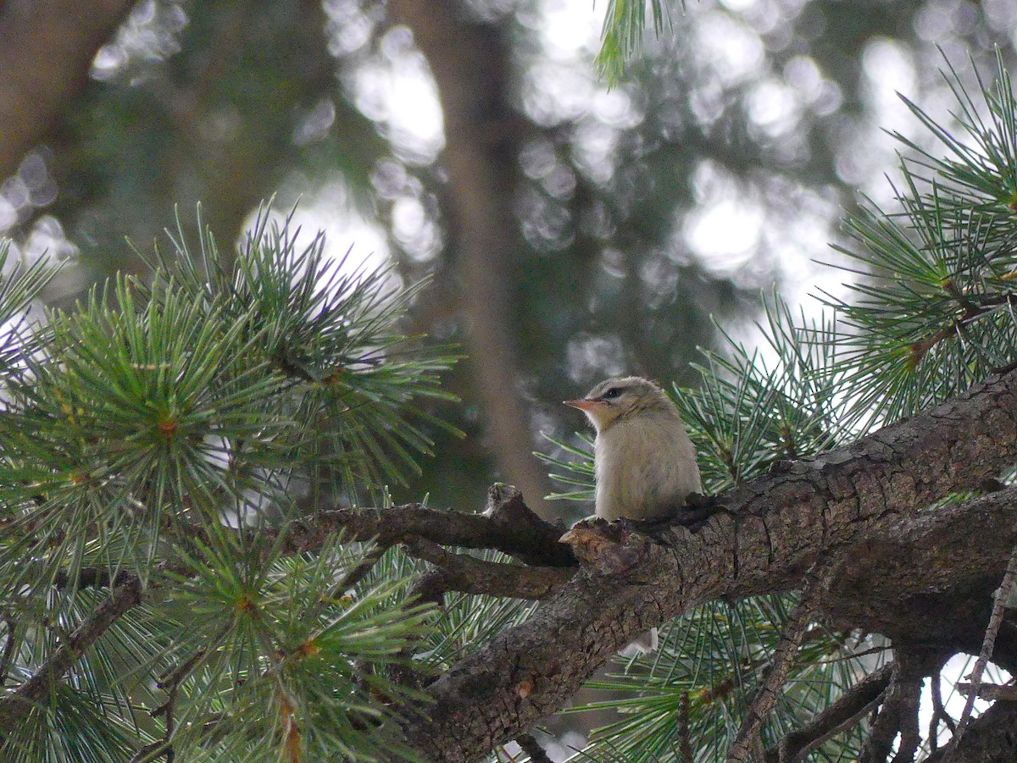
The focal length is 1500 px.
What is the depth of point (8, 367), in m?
0.389
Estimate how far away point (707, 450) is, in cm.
53.9
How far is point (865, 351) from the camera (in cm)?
51.0
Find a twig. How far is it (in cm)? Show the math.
Location: (442, 528)
Edges: (269, 533), (561, 533)
Apparent size = 561 - 269 = 292 px
Actual size ≈ 8.6 cm
Distance from the camera = focal length · actual size / apparent size = 1500 · 8.6 / 292 = 44.2 cm
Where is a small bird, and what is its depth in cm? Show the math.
Location: (640, 457)
Edges: (630, 376), (656, 649)
Apparent size = √((656 - 630)² + (649 - 376)²) = 274 px
Actual size ≈ 10.5 cm
Distance from the camera = focal length · actual size / apparent size = 1500 · 10.5 / 274 = 57.5 cm
